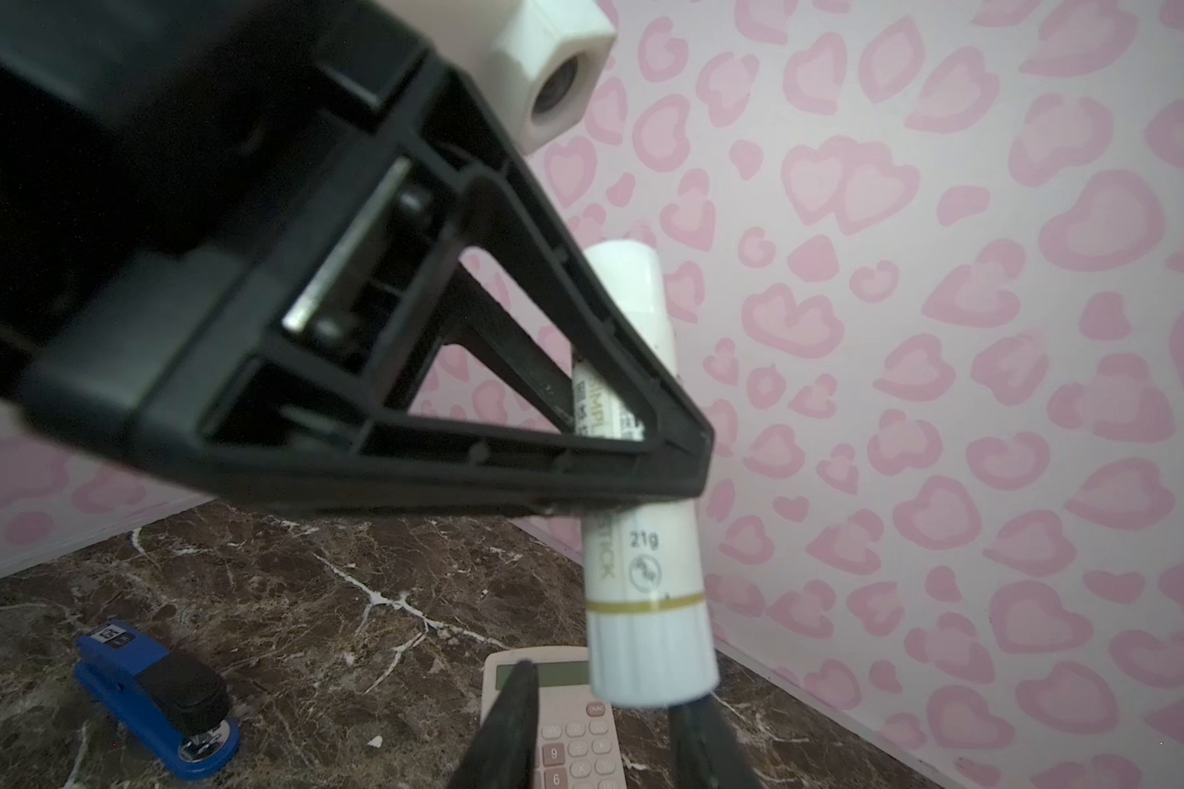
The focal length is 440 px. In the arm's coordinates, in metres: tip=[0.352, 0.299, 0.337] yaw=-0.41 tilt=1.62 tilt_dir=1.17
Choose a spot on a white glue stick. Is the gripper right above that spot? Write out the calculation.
White glue stick: pixel (648, 567)
Spot straight below the gripper: (598, 649)
Error right in the image ≈ 0.004 m
Error up in the image ≈ -0.002 m
Image right, in the arm's axes = (cos(yaw), sin(yaw)) = (cos(-0.41), sin(-0.41)) = (0.917, -0.399)
Image up, in the arm's axes = (-sin(yaw), cos(yaw)) = (0.399, 0.917)
Move = error right × image right + error up × image up = 0.004 × (0.917, -0.399) + (-0.002) × (0.399, 0.917) = (0.003, -0.003) m
Goal = tip + move = (0.352, 0.299) + (0.003, -0.003) = (0.355, 0.296) m
Distance to move = √(0.003² + (-0.003)²) = 0.004 m
Lined up (within 0.02 m)? 0.004 < 0.02, so yes
